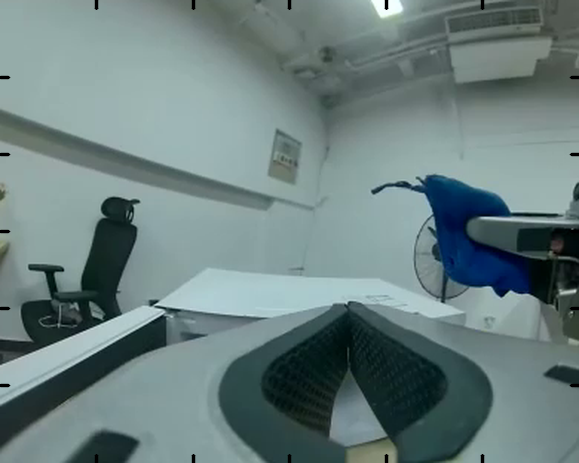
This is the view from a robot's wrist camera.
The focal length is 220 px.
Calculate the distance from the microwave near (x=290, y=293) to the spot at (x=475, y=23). Approx. 245 cm.
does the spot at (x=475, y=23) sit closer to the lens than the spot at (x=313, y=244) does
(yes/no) Yes.
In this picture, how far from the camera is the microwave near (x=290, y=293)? Approx. 40 cm.
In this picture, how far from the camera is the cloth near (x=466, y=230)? Approx. 16 cm.
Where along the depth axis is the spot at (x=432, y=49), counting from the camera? Approx. 153 cm.
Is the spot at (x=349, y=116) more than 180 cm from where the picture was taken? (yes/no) Yes.
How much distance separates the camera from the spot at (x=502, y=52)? Approx. 101 cm.
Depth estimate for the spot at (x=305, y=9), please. Approx. 158 cm.
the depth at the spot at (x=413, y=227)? Approx. 204 cm.
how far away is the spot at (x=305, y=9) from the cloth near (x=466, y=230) Approx. 259 cm.
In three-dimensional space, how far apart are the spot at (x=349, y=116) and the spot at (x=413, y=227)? Approx. 176 cm.
